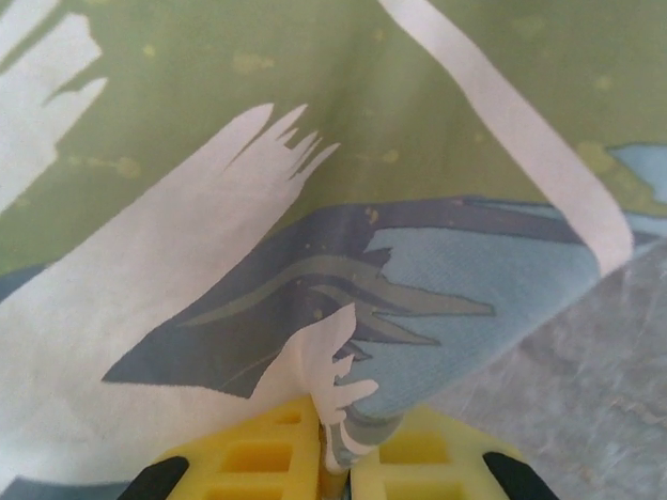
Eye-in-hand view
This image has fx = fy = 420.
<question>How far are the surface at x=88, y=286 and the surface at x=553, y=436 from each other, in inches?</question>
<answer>A string stretched from the surface at x=88, y=286 to the surface at x=553, y=436 would measure 4.9 in.</answer>
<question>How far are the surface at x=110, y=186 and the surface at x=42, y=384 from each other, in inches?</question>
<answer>A string stretched from the surface at x=110, y=186 to the surface at x=42, y=384 would measure 1.9 in.</answer>
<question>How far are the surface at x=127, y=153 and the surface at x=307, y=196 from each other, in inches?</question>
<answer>A string stretched from the surface at x=127, y=153 to the surface at x=307, y=196 would measure 1.6 in.</answer>
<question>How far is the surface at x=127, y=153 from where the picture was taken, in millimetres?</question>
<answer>Looking through the camera, the surface at x=127, y=153 is about 94 mm away.</answer>
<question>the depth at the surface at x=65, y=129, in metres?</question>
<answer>Seen from the camera, the surface at x=65, y=129 lies at a depth of 0.092 m.</answer>
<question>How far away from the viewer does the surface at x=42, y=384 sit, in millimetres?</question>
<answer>In this image, the depth of the surface at x=42, y=384 is roughly 93 mm.</answer>
